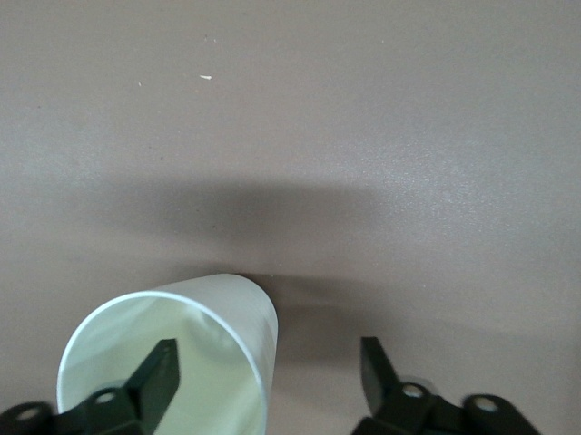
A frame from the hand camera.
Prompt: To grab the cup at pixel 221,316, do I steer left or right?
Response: left

